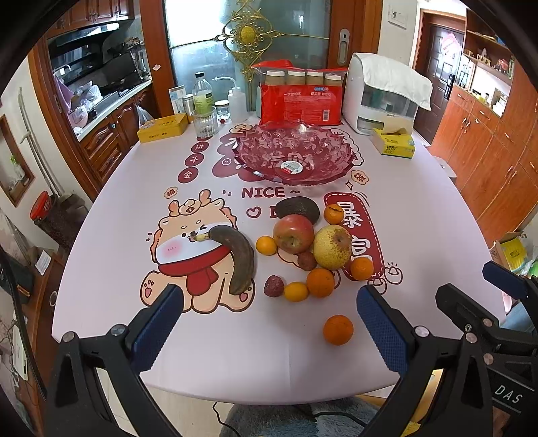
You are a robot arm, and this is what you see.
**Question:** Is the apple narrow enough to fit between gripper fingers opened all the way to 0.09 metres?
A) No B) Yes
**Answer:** B

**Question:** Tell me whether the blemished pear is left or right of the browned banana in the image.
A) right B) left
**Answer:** A

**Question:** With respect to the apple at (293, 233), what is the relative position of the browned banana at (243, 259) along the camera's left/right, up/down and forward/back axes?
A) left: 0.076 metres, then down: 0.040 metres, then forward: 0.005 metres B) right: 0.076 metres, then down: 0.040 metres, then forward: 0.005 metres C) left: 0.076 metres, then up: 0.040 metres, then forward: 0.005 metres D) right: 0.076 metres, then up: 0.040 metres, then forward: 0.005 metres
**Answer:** A

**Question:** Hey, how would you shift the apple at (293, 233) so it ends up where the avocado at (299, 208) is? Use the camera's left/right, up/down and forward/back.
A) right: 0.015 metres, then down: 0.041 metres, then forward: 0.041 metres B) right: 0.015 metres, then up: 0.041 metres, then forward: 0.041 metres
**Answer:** B

